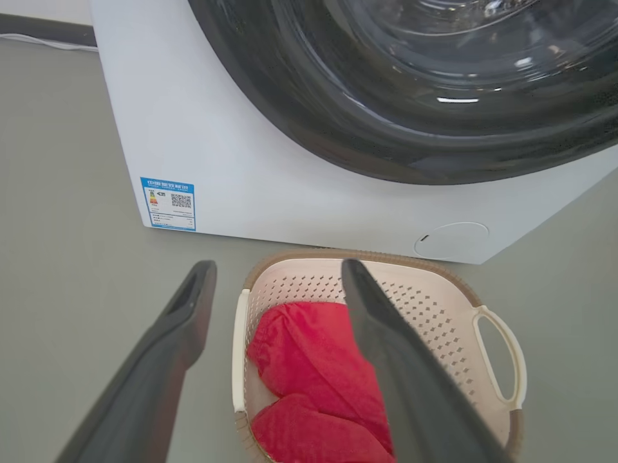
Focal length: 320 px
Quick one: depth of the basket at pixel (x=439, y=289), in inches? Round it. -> The basket at pixel (x=439, y=289) sits 17in from the camera.
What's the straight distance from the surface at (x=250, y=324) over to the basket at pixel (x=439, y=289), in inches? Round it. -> distance from the surface at (x=250, y=324) to the basket at pixel (x=439, y=289) is roughly 10in
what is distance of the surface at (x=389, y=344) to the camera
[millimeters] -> From where the picture was taken, the surface at (x=389, y=344) is about 74mm away.
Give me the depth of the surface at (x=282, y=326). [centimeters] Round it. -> Relative to the camera, the surface at (x=282, y=326) sits at a depth of 41cm.
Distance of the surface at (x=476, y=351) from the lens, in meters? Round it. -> The range from the camera to the surface at (x=476, y=351) is 0.40m.
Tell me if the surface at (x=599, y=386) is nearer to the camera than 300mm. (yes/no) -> no
